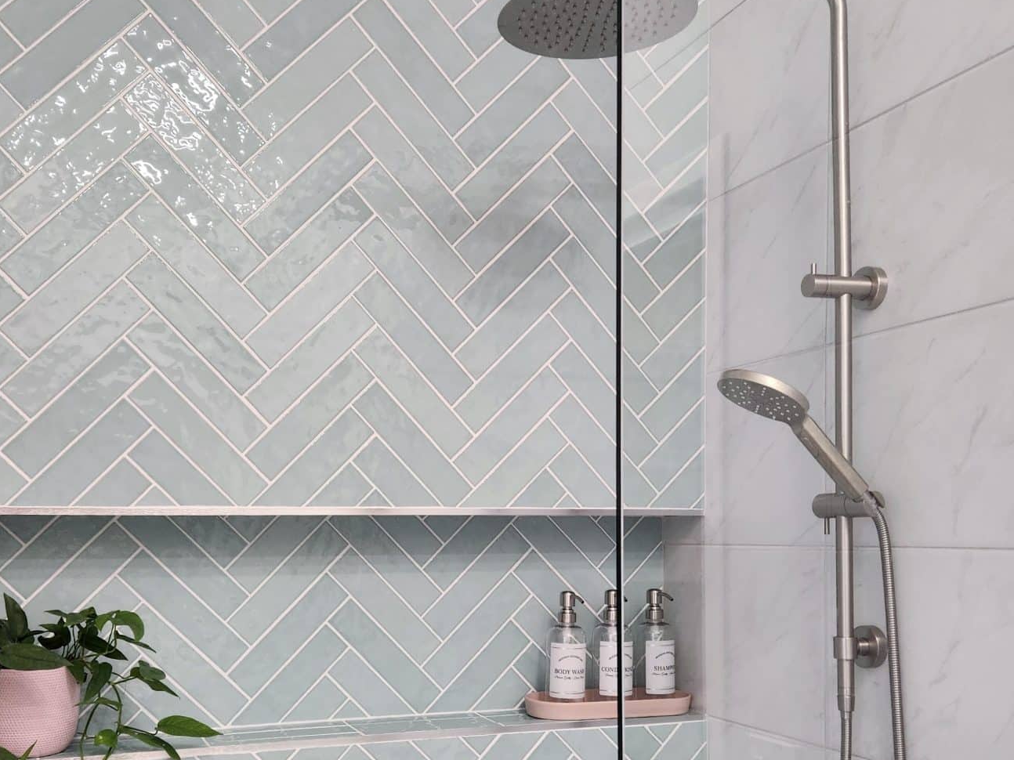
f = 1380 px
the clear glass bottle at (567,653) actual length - 0.2 m
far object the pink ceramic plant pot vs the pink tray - the pink tray
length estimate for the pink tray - 0.3 m
